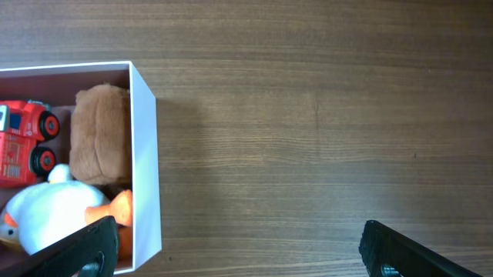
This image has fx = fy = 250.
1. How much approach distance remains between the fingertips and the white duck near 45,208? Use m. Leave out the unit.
0.110
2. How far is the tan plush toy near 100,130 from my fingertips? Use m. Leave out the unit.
0.197
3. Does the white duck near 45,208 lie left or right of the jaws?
left
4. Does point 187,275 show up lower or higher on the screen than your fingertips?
lower
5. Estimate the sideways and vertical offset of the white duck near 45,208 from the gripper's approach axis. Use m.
left by 0.188; down by 0.086
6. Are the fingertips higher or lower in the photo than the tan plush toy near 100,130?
lower
